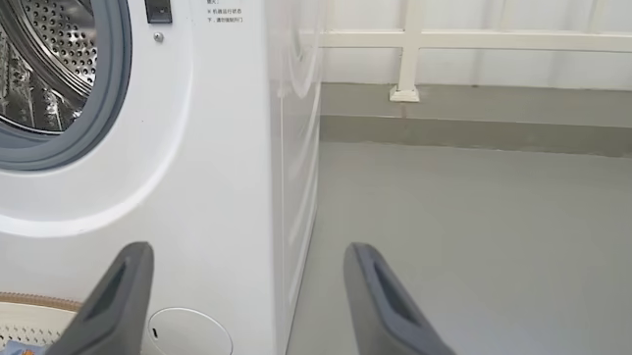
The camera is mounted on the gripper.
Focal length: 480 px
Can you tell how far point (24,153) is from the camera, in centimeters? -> 46.8 centimeters
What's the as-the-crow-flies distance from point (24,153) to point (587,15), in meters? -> 1.183 meters
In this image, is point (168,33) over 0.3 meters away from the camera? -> Yes
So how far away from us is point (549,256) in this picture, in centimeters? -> 85.7 centimeters
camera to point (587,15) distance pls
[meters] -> 1.170 meters
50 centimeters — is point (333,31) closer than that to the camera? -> No
